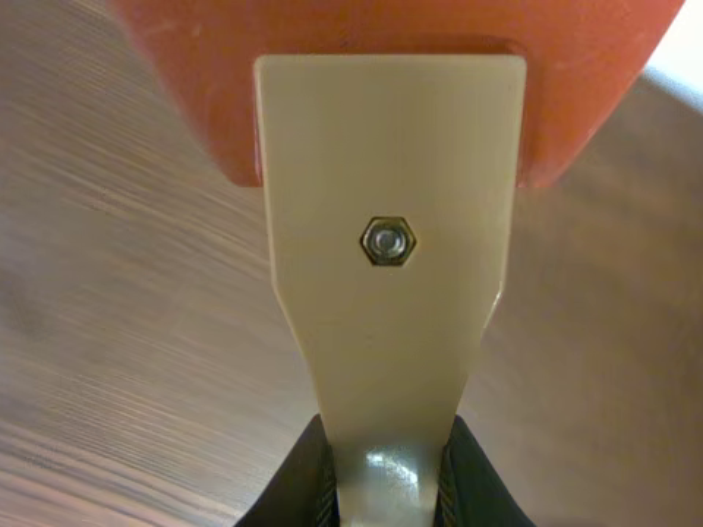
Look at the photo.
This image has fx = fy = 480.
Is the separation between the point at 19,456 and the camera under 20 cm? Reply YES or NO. NO.
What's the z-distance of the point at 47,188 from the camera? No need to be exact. 28 cm.
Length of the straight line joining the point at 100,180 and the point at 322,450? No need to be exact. 27 cm.
